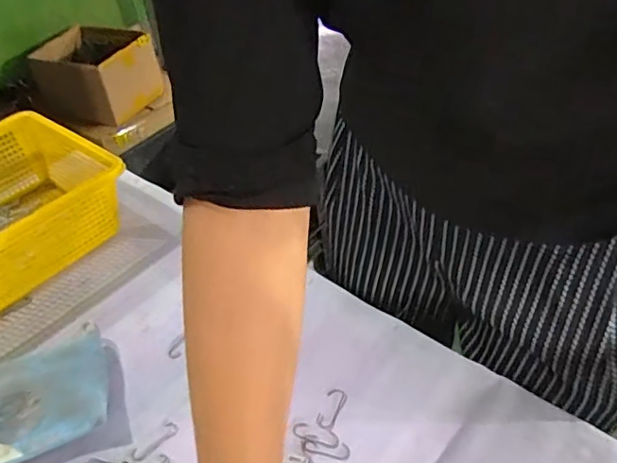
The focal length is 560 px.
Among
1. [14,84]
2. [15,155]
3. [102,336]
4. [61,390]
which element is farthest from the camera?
[14,84]

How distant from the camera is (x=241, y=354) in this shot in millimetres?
310

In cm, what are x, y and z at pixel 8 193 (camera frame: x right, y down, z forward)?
(-41.4, -5.2, 76.4)

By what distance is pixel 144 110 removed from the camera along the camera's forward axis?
1780 millimetres

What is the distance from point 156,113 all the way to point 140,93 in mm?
81

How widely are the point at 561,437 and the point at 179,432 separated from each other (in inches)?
12.95

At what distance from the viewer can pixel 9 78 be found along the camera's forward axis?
1801 millimetres

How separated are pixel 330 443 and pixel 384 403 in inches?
2.43

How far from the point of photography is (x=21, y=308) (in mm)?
620

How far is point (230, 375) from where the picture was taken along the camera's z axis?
1.006ft

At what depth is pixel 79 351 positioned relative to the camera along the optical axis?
21.58 inches

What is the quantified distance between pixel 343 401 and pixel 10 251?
388 millimetres

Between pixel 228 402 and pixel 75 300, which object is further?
pixel 75 300

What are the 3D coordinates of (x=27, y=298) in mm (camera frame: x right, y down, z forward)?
(-325, 78, 640)

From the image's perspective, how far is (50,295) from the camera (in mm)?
640

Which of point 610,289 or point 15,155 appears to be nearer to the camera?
point 610,289

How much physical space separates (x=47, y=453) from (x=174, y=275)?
23.2 centimetres

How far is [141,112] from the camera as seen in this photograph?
1.77 metres

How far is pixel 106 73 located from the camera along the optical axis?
1648mm

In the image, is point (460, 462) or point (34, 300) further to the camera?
point (34, 300)

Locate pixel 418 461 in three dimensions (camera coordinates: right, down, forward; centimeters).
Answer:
(9.0, 19.1, 46.0)

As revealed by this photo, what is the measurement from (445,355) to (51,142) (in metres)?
0.60

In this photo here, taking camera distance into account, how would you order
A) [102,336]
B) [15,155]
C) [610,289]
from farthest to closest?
[15,155] → [102,336] → [610,289]
